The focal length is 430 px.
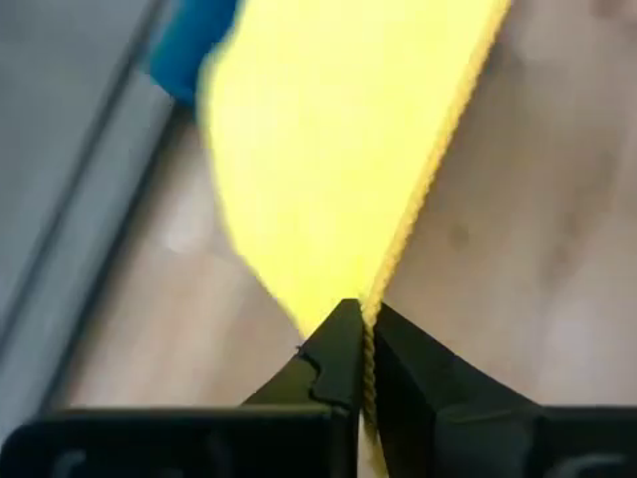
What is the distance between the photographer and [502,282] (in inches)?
11.92

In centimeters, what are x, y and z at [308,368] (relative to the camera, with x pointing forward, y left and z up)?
(6.9, 0.2, -2.1)

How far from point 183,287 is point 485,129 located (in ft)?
0.926

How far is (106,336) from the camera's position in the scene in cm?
38.8

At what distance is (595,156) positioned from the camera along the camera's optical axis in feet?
1.003

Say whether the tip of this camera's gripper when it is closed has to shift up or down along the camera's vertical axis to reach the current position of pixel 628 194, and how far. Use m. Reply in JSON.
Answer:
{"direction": "up", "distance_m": 0.051}

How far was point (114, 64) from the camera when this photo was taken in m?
1.677

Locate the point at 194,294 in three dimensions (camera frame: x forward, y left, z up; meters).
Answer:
(0.372, 0.107, -0.048)

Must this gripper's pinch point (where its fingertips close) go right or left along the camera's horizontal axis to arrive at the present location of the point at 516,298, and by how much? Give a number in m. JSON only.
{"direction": "right", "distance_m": 0.128}

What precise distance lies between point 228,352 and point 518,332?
22.0cm

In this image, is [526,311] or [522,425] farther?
[526,311]

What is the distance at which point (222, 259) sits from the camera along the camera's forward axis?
1.220ft

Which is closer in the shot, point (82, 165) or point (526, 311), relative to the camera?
point (526, 311)

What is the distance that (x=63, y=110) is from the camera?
5.571 feet

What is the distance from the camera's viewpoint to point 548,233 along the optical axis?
30.2 centimetres

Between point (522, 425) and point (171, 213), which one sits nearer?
point (522, 425)

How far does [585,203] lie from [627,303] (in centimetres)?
7.2

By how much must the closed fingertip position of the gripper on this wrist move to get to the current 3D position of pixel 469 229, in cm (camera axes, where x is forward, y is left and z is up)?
(21.0, -10.1, 2.8)

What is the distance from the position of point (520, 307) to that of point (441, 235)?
0.075m

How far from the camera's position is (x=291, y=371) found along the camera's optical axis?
69 millimetres

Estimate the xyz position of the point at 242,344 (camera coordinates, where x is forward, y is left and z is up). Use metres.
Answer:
(0.348, 0.062, -0.086)

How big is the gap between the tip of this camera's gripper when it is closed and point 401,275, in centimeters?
22.2

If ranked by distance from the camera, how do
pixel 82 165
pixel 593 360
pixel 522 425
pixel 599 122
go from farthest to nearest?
pixel 82 165 > pixel 599 122 > pixel 593 360 > pixel 522 425

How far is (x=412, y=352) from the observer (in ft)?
0.246

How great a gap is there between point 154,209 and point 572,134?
0.357 meters

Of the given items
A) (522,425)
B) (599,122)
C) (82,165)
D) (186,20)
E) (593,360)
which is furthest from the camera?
(82,165)

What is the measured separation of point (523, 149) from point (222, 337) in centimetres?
28.0
